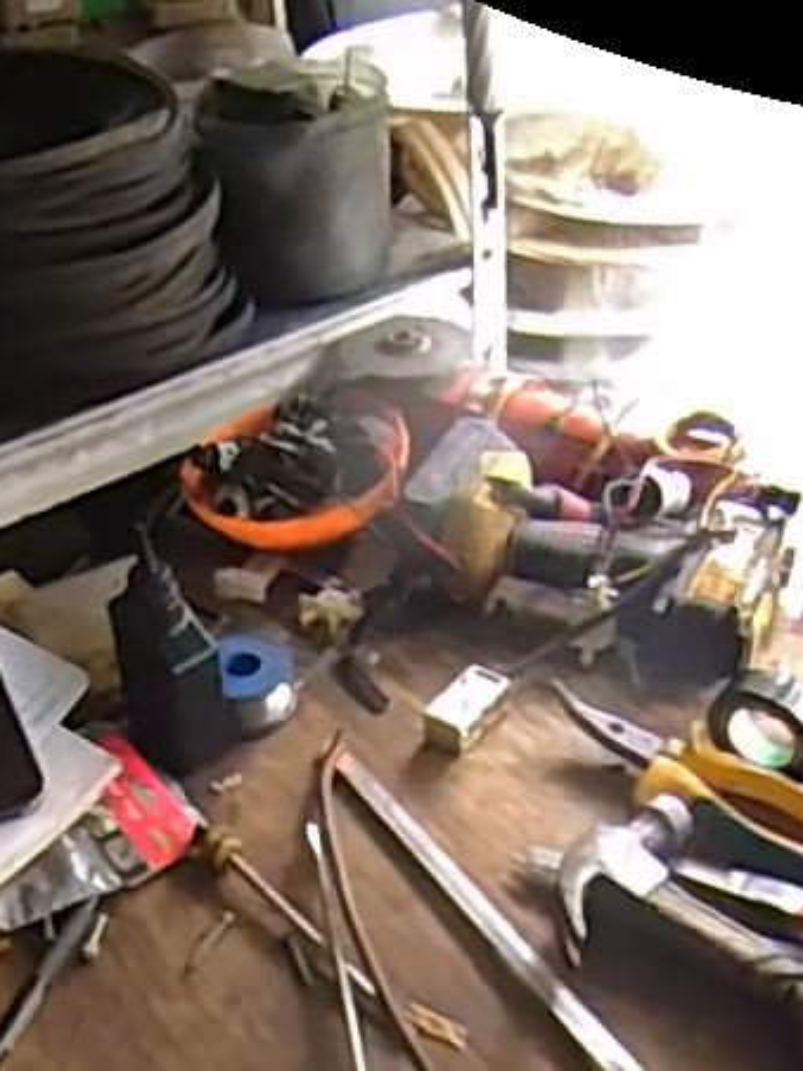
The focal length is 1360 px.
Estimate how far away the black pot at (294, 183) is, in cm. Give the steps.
Endpoints: (294, 59), (294, 308)
Actual size ≈ 18.3 cm
Apparent size = 308 − 59 = 249 px
Depth = focal length × actual size / apparent size = 1360 × 18.3 / 249 = 100.0 cm
